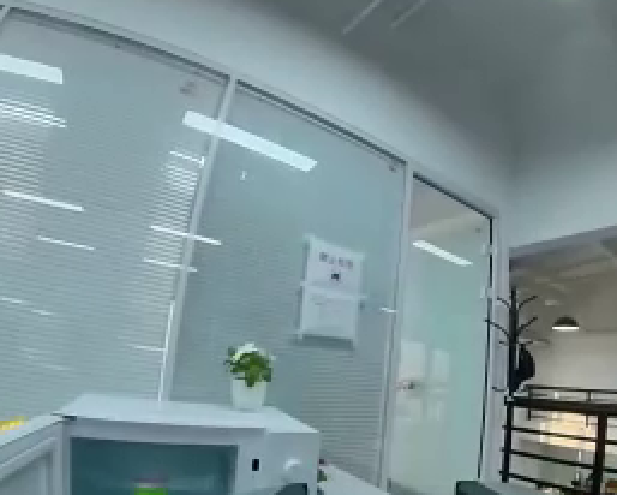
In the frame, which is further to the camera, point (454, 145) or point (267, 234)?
point (454, 145)

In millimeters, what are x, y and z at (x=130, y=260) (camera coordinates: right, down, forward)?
(-712, 38, 1439)

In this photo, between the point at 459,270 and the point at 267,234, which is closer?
the point at 267,234

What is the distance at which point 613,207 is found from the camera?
6.610ft

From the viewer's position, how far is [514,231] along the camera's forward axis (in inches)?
106.20

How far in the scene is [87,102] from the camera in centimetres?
148.0

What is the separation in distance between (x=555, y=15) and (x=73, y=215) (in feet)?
10.427

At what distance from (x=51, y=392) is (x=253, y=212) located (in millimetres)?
1114

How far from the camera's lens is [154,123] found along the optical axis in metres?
1.598

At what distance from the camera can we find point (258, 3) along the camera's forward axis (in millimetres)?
1992

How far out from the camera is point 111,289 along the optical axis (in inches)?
54.34

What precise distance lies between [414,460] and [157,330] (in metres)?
1.625

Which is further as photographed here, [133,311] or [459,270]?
[459,270]

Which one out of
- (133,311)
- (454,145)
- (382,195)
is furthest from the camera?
(454,145)

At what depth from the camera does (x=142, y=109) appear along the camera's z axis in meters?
1.586

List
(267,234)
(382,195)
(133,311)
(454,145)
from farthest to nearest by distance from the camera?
(454,145) > (382,195) > (267,234) > (133,311)

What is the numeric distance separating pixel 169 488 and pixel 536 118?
3537 mm

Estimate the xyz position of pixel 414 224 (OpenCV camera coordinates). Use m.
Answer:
(0.663, -0.157, 2.253)

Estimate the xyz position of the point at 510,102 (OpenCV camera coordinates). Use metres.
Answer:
(1.835, -1.450, 3.058)

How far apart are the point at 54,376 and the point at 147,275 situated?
523 millimetres

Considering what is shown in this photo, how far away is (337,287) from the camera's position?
1.843m

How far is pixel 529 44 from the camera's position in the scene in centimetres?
242.3

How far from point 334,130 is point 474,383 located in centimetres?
191.6
